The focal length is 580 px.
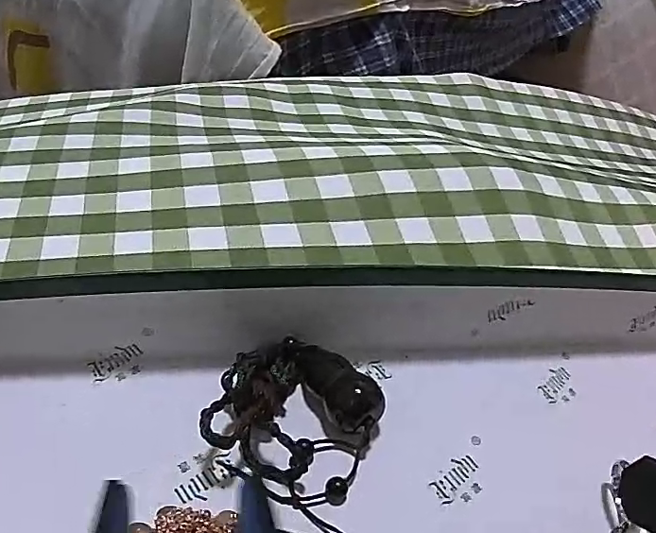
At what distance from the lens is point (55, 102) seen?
13.75 inches

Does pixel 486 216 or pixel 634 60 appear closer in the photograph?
pixel 486 216

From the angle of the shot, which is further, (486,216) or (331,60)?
(331,60)

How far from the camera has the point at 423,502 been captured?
0.152m

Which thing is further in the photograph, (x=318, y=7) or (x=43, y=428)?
(x=318, y=7)

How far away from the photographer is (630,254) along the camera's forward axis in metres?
0.272

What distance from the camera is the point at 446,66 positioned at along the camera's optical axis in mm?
773

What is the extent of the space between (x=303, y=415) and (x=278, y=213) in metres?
0.101

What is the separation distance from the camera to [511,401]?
184mm

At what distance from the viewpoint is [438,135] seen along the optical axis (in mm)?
347

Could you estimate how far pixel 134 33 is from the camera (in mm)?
415

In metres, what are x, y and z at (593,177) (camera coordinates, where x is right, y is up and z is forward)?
(0.155, 0.055, 0.308)

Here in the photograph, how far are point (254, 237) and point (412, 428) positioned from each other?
3.92 inches

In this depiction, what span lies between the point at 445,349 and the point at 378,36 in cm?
45.0

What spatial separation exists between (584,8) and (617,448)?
1396mm

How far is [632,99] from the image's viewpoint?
58.82 inches

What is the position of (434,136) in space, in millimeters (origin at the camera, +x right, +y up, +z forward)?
(65, 77, 336)
